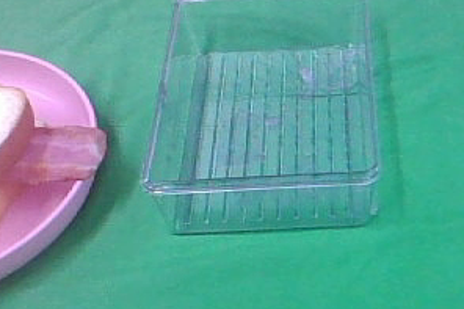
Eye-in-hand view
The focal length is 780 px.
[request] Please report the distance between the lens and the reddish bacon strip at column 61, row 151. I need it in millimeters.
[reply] 467
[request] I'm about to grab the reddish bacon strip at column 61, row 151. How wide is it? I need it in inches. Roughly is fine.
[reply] 2
